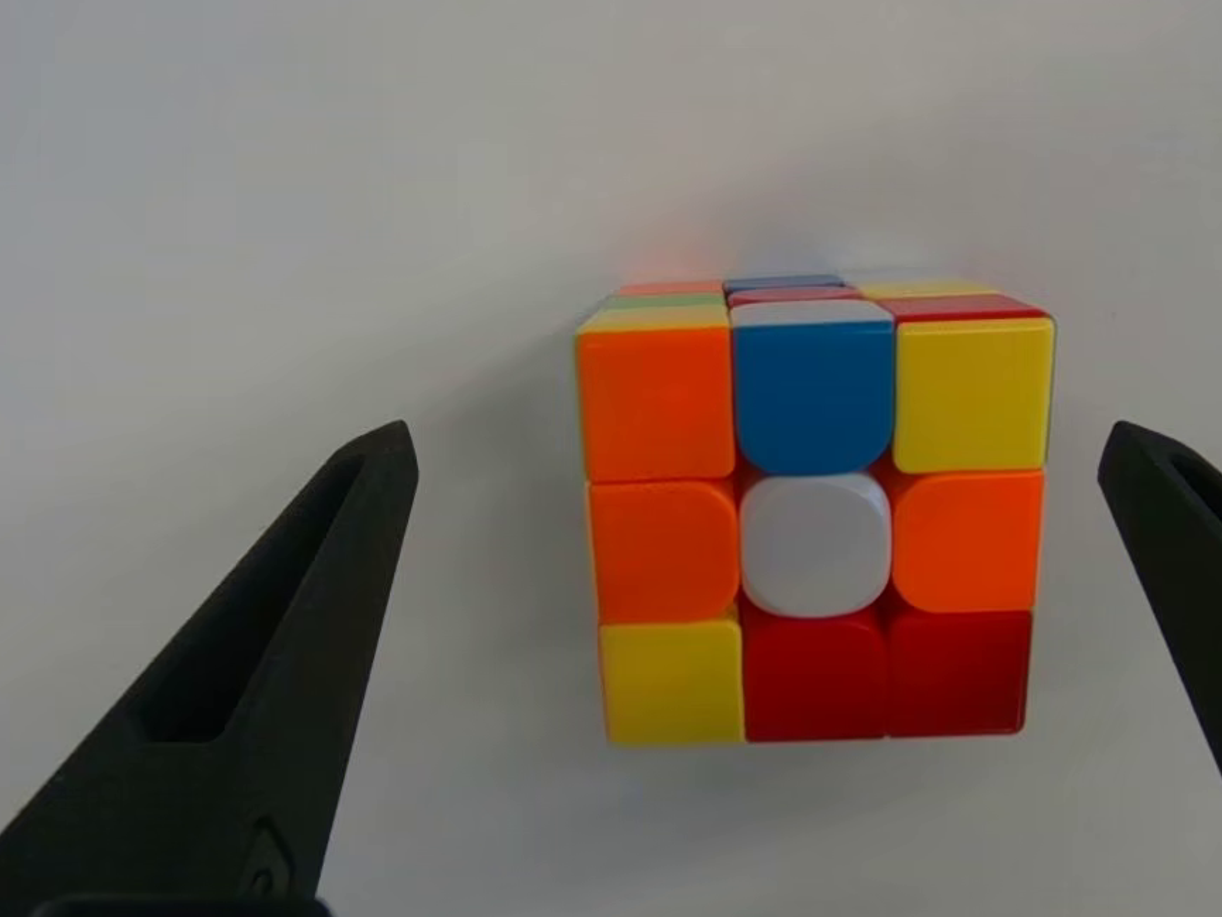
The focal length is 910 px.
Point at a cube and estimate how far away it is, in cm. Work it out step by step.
Position in the image: (671, 663)
Endpoints: (602, 682), (742, 675)
Span in pixels = sqrt((742 - 602)**2 + (682 - 675)**2) = 140 px
True span ~ 1.8 cm
Depth = focal length * true span / span in pixels = 910 * 1.8 / 140 = 11.7 cm
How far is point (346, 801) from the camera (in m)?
0.193
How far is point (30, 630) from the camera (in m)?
0.182
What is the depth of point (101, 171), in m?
0.155
